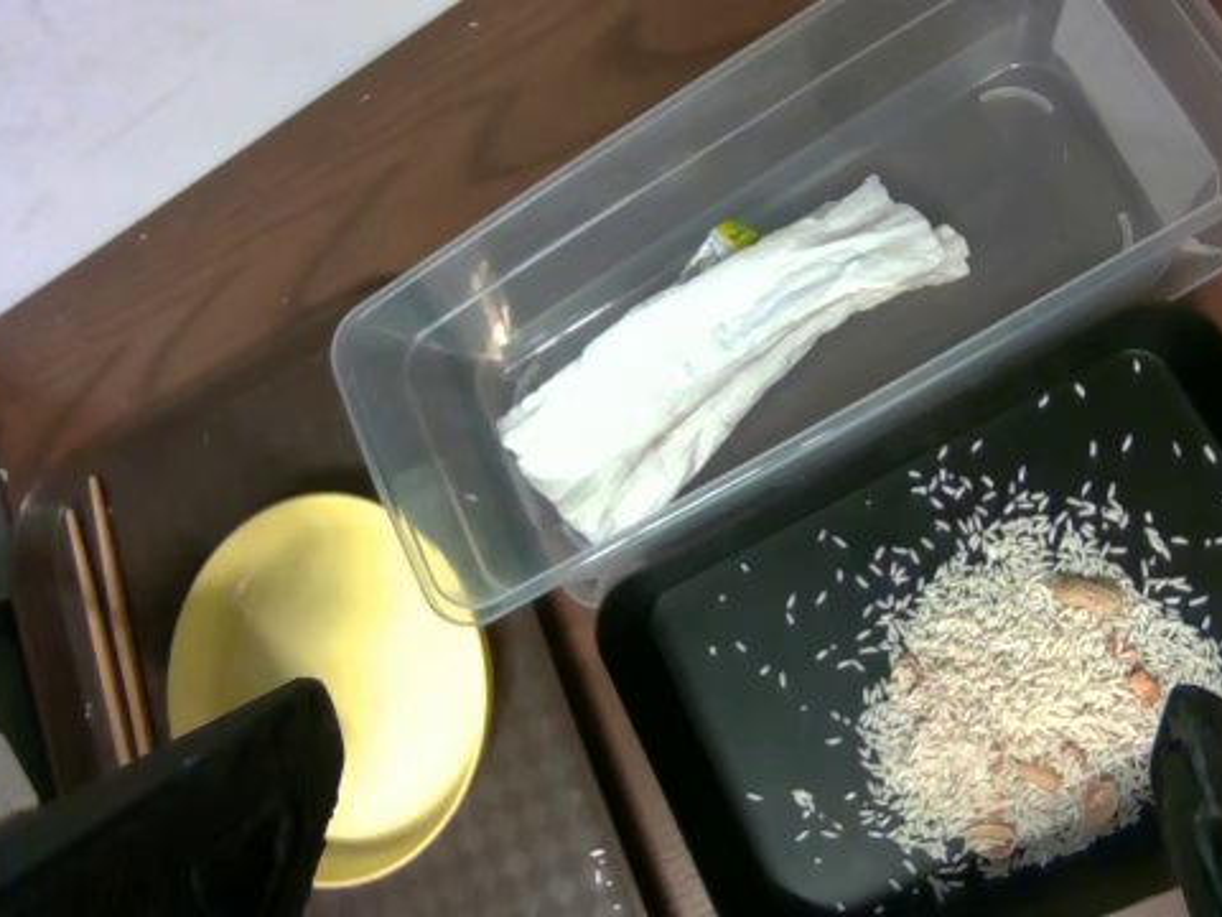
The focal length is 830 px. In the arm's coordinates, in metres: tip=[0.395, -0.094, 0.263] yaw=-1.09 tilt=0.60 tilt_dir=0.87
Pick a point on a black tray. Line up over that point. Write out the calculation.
Black tray: at (734, 739)
Going straight down, the gripper lands at: (900, 613)
Error right in the image ≈ -0.073 m
Error up in the image ≈ -0.056 m
Image right, in the arm's axes = (cos(yaw), sin(yaw)) = (cos(-1.09), sin(-1.09)) = (0.462, -0.887)
Image up, in the arm's axes = (-sin(yaw), cos(yaw)) = (0.887, 0.462)
Move = error right * image right + error up * image up = -0.073 * (0.462, -0.887) + (-0.056) * (0.887, 0.462) = (-0.083, 0.039) m
Goal = tip + move = (0.395, -0.094) + (-0.083, 0.039) = (0.312, -0.055) m
Distance to move = sqrt((-0.083)^2 + 0.039^2) = 0.092 m
Already lined up (within 0.02 m)? 0.092 >= 0.02, so no
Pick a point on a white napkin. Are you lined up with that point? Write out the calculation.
White napkin: at (617, 431)
Going straight down, the gripper lands at: (900, 613)
Error right in the image ≈ -0.113 m
Error up in the image ≈ 0.076 m
Image right, in the arm's axes = (cos(yaw), sin(yaw)) = (cos(-1.09), sin(-1.09)) = (0.462, -0.887)
Image up, in the arm's axes = (-sin(yaw), cos(yaw)) = (0.887, 0.462)
Move = error right * image right + error up * image up = -0.113 * (0.462, -0.887) + 0.076 * (0.887, 0.462) = (0.015, 0.135) m
Goal = tip + move = (0.395, -0.094) + (0.015, 0.135) = (0.410, 0.041) m
Distance to move = sqrt(0.015^2 + 0.135^2) = 0.136 m
Lined up (within 0.02 m)? 0.136 >= 0.02, so no
